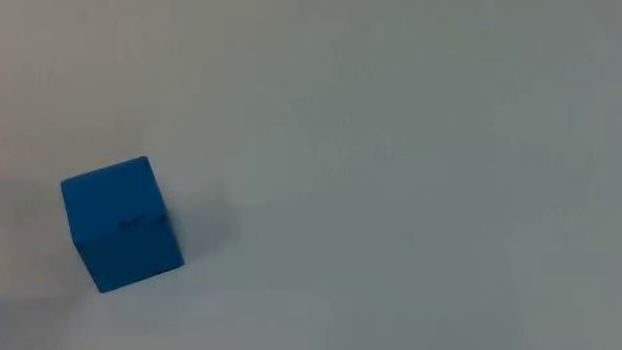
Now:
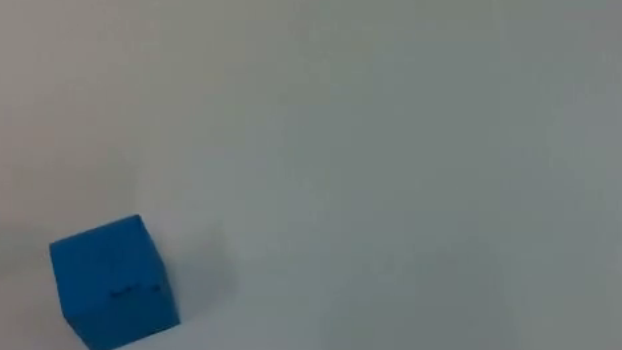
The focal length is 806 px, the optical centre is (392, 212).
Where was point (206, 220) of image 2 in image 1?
[209, 175]
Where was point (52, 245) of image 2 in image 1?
[63, 182]
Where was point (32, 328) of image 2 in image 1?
[39, 269]
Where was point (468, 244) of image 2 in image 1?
[463, 195]
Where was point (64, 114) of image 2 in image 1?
[74, 84]
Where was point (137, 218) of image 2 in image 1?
[144, 159]
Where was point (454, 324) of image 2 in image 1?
[449, 265]
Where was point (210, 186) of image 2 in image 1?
[214, 145]
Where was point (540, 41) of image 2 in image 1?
[530, 21]
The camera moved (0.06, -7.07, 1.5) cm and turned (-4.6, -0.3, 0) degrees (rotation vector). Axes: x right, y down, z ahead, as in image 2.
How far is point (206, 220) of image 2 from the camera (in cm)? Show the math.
Same point in image 1: (209, 175)
Lens distortion: small
Corrected for the turn = (209, 175) rotated by (4.6, 0.3, 0) degrees = (212, 110)
Parallax in y = 110 - 220 = -110 px
Pixels from centre = 110 - 212 = -102 px
Depth = (focal length * move down - pixels from centre * move ahead) / parallax = (806 * (-7.07) - (-102) * 1.5) / (-110) = (-5698.42 - (-153)) / (-110) = -5545.42 / (-110) = 50.4 cm
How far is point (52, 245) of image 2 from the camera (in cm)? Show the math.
Same point in image 1: (63, 182)
Lens distortion: small
Corrected for the turn = (63, 182) rotated by (4.6, 0.3, 0) degrees = (66, 117)
Parallax in y = 117 - 245 = -128 px
Pixels from centre = 117 - 212 = -95 px
Depth = (focal length * move down - pixels from centre * move ahead) / parallax = (806 * (-7.07) - (-95) * 1.5) / (-128) = (-5698.42 - (-142.5)) / (-128) = -5555.92 / (-128) = 43.4 cm
